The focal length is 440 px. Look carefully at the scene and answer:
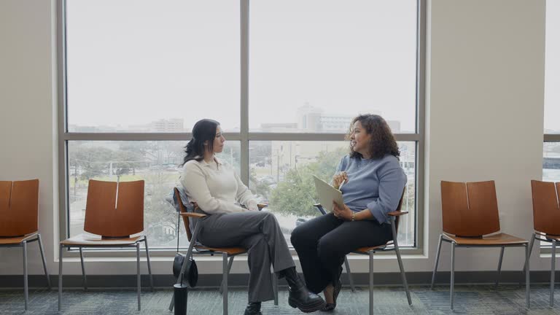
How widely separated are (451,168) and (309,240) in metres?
1.41

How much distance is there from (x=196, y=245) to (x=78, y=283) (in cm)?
126

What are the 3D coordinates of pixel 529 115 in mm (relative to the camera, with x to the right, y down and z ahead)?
(1992, -335, 3559)

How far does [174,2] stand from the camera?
3.63 meters

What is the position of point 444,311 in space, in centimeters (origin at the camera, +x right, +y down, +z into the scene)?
(110, 103, 297)

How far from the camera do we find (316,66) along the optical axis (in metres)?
3.67

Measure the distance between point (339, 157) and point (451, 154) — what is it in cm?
89

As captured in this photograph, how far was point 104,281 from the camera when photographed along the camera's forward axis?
11.4 feet

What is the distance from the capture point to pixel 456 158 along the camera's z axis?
11.6ft

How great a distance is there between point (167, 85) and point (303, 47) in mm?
1161

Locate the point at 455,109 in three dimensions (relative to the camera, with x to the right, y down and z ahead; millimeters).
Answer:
(1395, -380, 3537)

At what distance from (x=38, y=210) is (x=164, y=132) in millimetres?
1095

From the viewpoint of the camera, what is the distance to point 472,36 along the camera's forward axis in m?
3.52

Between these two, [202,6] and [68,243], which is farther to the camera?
[202,6]

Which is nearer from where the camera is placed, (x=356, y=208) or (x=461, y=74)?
(x=356, y=208)

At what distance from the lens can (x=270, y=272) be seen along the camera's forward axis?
275 centimetres

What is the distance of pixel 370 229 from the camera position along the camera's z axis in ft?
9.39

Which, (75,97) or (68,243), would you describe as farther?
(75,97)

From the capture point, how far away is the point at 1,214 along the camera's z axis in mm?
3203

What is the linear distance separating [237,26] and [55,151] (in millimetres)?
1748

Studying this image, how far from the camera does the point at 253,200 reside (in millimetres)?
3178
